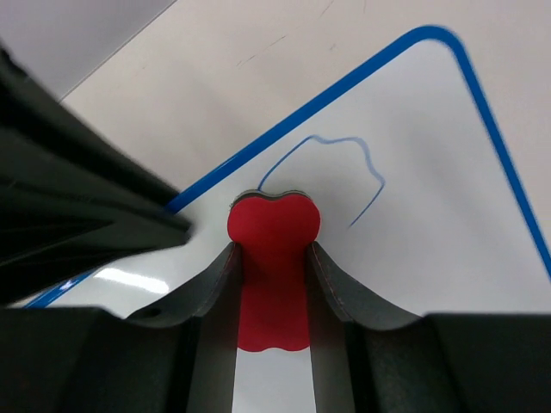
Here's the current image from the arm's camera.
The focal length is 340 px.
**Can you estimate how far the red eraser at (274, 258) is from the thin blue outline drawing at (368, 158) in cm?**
6.6 cm

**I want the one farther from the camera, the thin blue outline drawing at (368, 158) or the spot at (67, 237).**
the thin blue outline drawing at (368, 158)

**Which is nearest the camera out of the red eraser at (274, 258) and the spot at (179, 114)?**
the red eraser at (274, 258)

